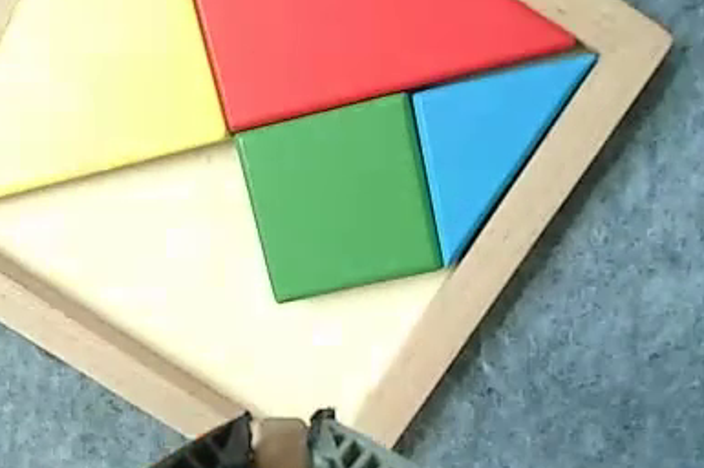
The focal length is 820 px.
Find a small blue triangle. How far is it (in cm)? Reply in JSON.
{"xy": [489, 125], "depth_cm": 15.6}
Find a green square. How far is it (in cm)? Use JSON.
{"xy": [342, 198], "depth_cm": 16.3}
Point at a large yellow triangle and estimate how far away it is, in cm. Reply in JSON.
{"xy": [101, 52], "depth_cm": 16.4}
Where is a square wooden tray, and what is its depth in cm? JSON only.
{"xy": [130, 262], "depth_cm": 17.9}
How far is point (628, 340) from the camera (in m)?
0.172
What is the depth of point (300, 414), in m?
0.183
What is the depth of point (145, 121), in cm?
16.6
